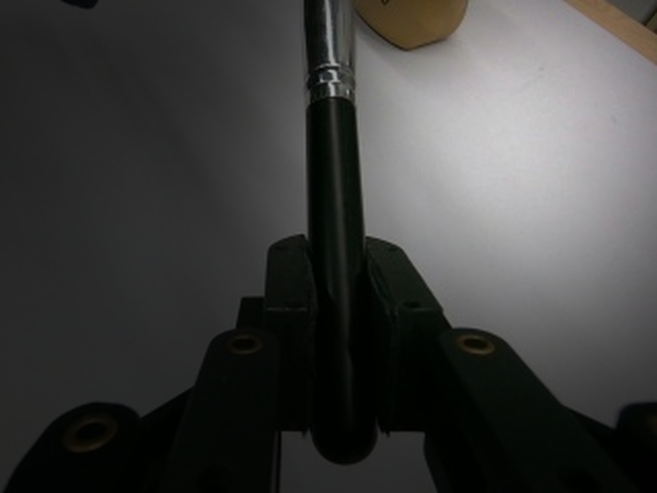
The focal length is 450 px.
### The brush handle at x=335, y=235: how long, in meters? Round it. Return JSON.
{"estimate_m": 0.07}

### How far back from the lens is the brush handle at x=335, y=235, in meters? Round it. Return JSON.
{"estimate_m": 0.08}

